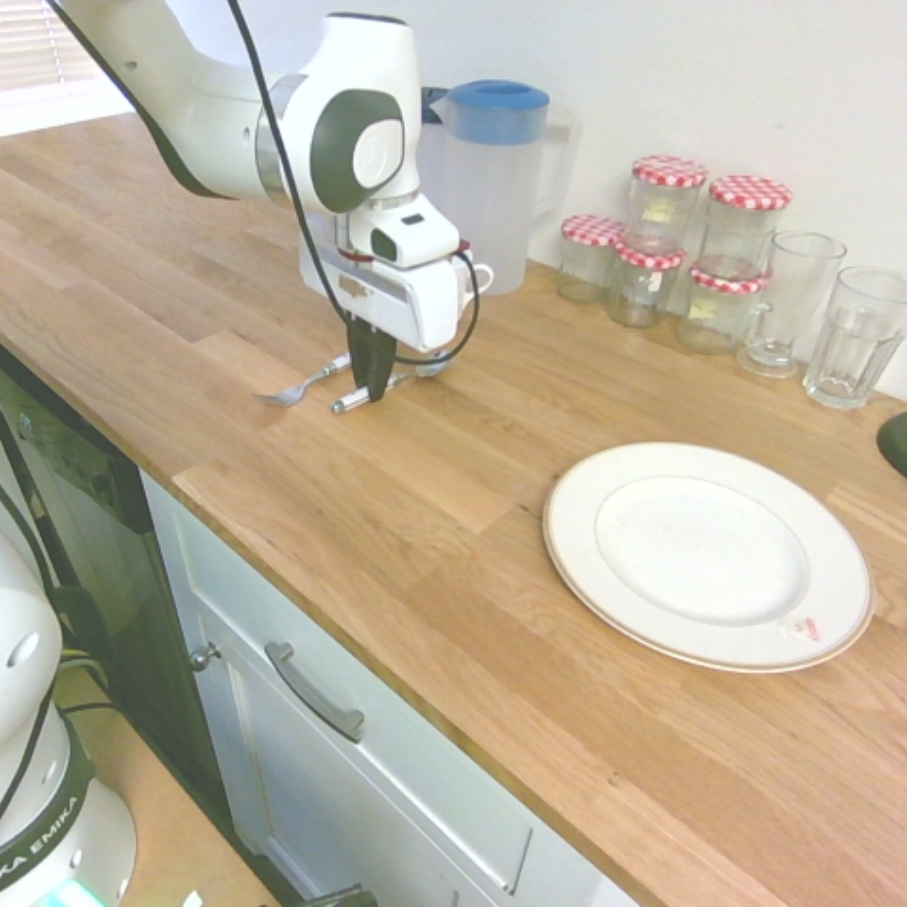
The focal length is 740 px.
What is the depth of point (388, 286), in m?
0.664
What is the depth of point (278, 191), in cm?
54.1
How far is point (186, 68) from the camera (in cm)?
51.9
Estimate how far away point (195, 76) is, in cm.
53.1
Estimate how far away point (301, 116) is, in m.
0.508
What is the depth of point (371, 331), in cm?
72.1
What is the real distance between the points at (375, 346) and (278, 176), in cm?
22.7
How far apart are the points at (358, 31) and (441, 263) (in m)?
0.186
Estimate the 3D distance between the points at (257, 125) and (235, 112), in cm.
2.2
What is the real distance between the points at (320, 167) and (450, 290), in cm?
17.2
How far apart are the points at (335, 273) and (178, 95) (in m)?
0.231
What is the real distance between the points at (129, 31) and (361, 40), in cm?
17.0
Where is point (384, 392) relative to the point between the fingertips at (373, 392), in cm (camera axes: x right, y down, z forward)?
1.2, 0.1, -1.0
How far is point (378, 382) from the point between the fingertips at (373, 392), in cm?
3.0
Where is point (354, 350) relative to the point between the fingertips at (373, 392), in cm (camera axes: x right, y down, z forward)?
-1.9, -4.1, -2.4
